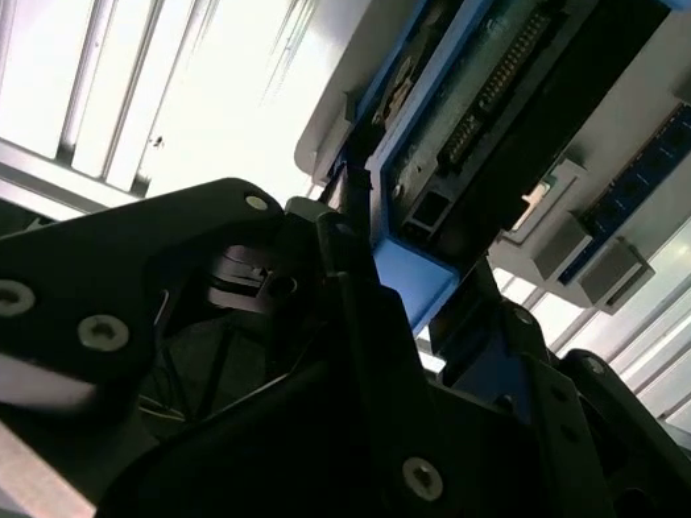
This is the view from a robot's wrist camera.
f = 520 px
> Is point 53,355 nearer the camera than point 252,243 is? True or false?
true
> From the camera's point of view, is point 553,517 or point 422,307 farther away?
That's point 422,307.
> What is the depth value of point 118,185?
It's 29.0 cm away.
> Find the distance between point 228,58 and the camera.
About 25.2 cm from the camera.
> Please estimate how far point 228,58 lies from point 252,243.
Just about 17.5 cm.
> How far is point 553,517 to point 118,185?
They're about 27.8 cm apart.
